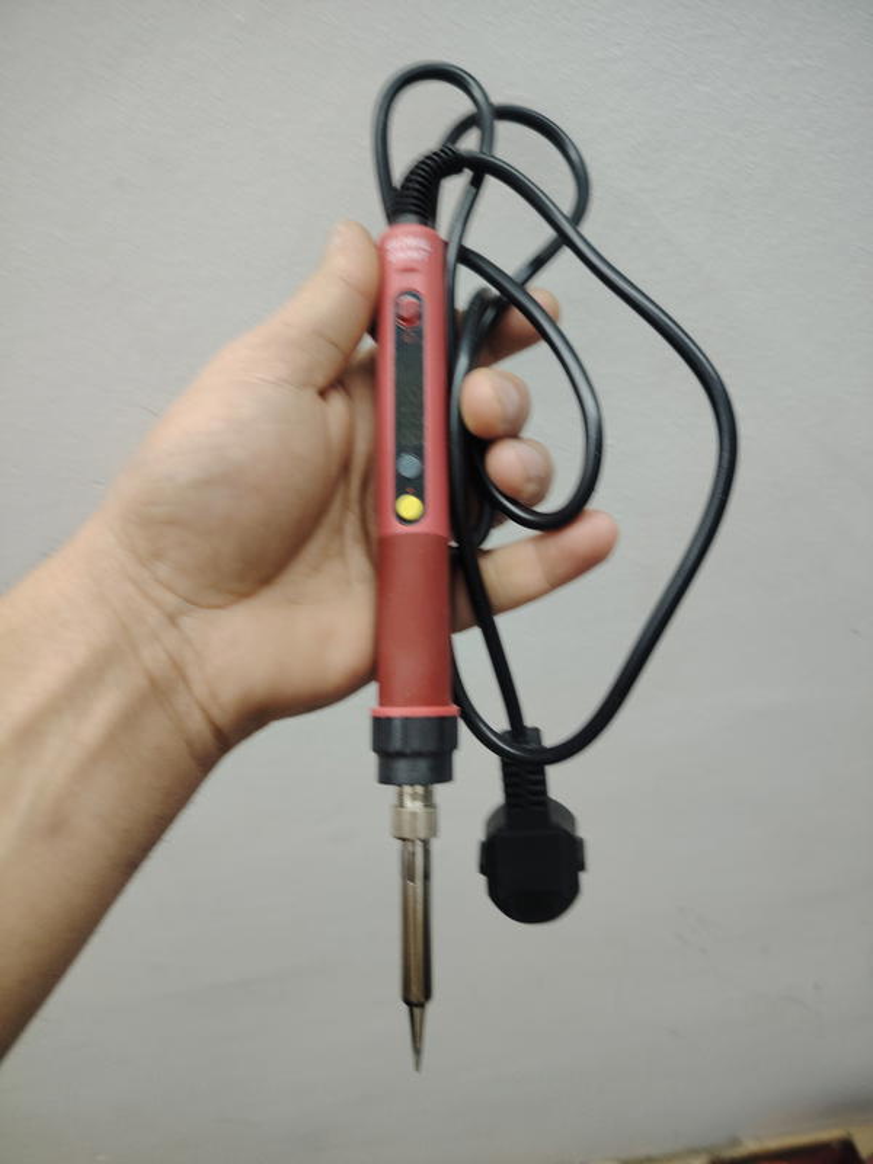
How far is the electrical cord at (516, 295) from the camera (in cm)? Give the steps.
Opposite edges: (449, 62), (560, 764)
Physical size parallel to the image plane ~ 23.1 cm
Size in the image = sqrt((560 - 449)**2 + (764 - 62)**2) = 711 px
Focal length ~ 810 px
Distance = focal length * physical size / size in the image = 810 * 23.1 / 711 = 26.3 cm
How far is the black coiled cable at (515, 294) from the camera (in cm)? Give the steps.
Opposite edges: (448, 61), (555, 766)
Physical size parallel to the image plane ~ 23.1 cm
Size in the image = sqrt((555 - 448)**2 + (766 - 61)**2) = 713 px
Distance = focal length * physical size / size in the image = 810 * 23.1 / 713 = 26.2 cm
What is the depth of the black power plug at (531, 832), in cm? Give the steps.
Opposite edges: (531, 765), (531, 924)
Physical size parallel to the image plane ~ 5.9 cm
Size in the image = 924 - 765 = 159 px
Distance = focal length * physical size / size in the image = 810 * 5.9 / 159 = 30.1 cm
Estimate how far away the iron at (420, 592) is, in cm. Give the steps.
Opposite edges: (415, 224), (415, 1065)
Physical size parallel to the image plane ~ 22.6 cm
Size in the image = 1065 - 224 = 841 px
Distance = focal length * physical size / size in the image = 810 * 22.6 / 841 = 21.8 cm
